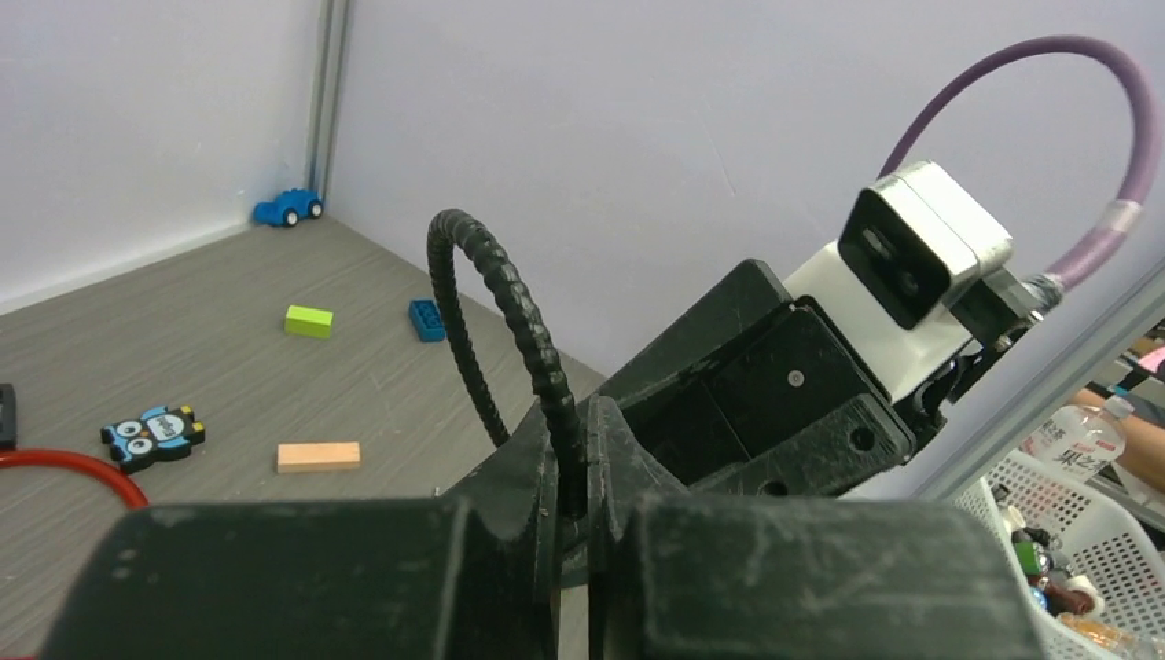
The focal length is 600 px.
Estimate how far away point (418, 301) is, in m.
0.813
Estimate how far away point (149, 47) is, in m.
0.626
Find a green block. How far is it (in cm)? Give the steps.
Position in the image: (309, 322)
Opposite edges: (286, 318), (330, 325)
Span in pixels = sqrt((330 - 286)**2 + (325 - 318)**2) = 45 px
Actual span ~ 5.0 cm
Distance = focal length * actual span / span in pixels = 600 * 5.0 / 45 = 66.7 cm
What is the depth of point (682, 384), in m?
0.220
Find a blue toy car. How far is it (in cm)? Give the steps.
Position in the image: (297, 205)
Opposite edges: (255, 220), (319, 198)
Span in pixels = sqrt((319 - 255)**2 + (220 - 198)**2) = 68 px
Actual span ~ 9.5 cm
Distance = focal length * actual span / span in pixels = 600 * 9.5 / 68 = 83.8 cm
